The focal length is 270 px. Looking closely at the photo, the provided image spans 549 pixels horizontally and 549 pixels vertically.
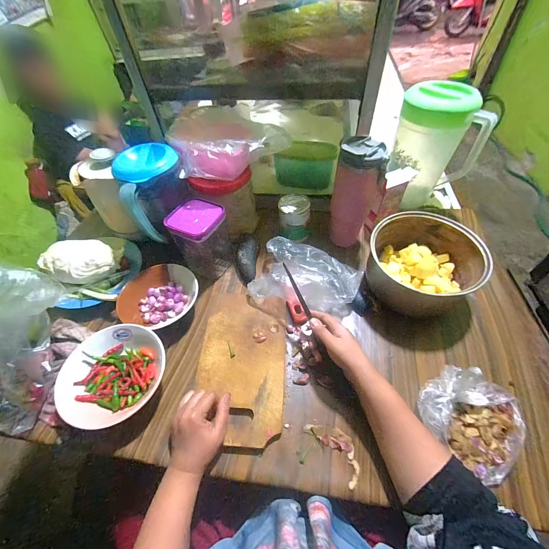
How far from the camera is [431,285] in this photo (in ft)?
1.750

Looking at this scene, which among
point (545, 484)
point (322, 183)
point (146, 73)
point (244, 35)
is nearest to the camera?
point (545, 484)

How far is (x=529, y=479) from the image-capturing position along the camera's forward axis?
1.258 ft

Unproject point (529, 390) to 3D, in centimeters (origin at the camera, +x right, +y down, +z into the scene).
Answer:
(42.9, 19.5, 44.7)

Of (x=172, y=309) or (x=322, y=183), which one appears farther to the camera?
(x=322, y=183)

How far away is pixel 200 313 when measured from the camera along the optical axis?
0.565 m

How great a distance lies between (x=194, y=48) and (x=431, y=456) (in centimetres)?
78.0

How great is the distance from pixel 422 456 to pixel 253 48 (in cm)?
71.4

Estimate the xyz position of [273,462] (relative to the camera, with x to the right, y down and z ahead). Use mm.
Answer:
(-1, 286, 404)

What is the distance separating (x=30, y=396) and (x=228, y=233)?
1.446 ft

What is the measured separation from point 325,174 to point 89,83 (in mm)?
2081

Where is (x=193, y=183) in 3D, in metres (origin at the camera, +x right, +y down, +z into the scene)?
(-0.171, -0.192, 0.562)

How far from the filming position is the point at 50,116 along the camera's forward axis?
4.660 ft

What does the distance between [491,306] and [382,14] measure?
1.838ft

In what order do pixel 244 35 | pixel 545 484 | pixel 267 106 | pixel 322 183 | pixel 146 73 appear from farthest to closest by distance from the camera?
1. pixel 267 106
2. pixel 322 183
3. pixel 146 73
4. pixel 244 35
5. pixel 545 484

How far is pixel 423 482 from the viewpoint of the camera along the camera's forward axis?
0.334m

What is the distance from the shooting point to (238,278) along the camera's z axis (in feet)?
2.020

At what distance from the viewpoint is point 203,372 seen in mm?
470

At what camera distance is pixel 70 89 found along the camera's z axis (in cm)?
178.2

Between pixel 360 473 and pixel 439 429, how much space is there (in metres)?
0.138

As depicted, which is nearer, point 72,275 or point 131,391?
point 131,391

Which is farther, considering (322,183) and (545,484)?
(322,183)

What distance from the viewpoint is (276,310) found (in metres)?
0.541
